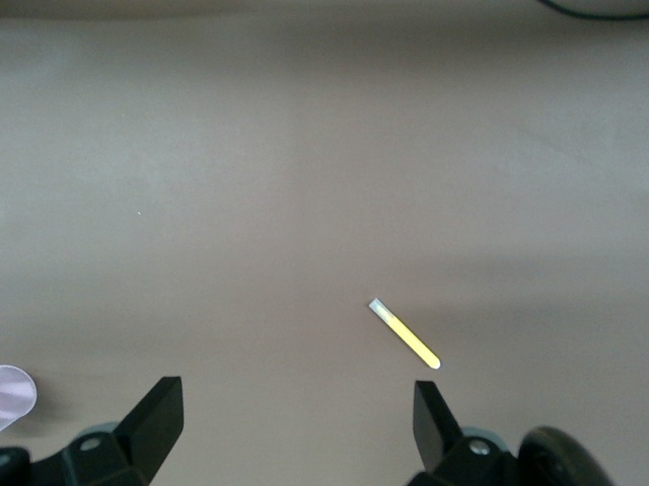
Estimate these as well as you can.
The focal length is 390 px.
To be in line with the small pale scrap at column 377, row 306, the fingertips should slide 8.4 cm right.
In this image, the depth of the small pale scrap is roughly 54.1 cm.
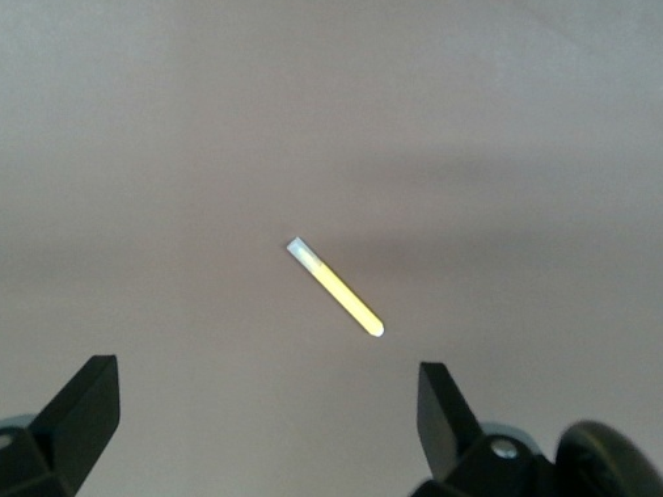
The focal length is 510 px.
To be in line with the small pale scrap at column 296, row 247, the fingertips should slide 0.6 cm right.
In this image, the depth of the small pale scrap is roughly 48.9 cm.
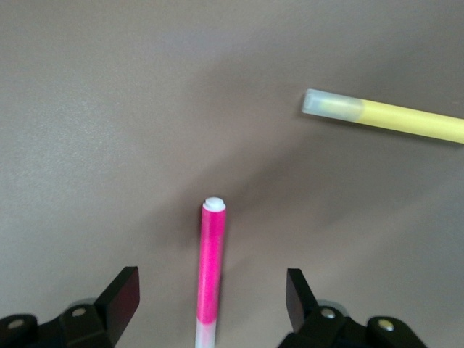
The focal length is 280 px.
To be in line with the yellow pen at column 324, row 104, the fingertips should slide 6.8 cm right.
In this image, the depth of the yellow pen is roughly 17.7 cm.
